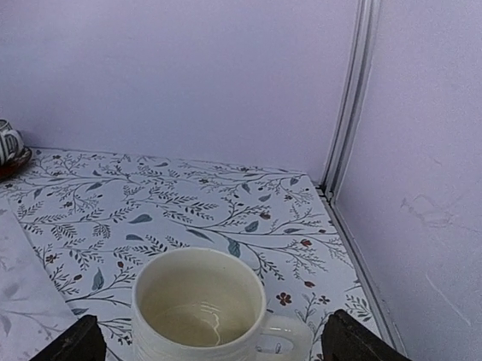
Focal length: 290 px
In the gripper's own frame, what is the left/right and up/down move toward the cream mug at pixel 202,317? left: 0.8 centimetres, then down: 12.4 centimetres
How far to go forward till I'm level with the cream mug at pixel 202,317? 10.5 centimetres
